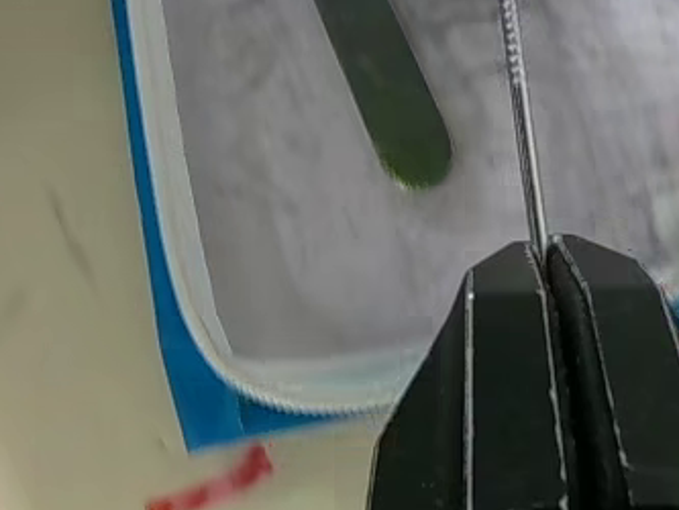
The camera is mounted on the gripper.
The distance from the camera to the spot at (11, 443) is 14.0cm.
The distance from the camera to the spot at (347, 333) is 12.5cm.
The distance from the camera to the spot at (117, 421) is 13.7cm.
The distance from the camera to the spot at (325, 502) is 13.3cm.
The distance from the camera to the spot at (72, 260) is 13.7cm.
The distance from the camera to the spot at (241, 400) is 13.2cm.
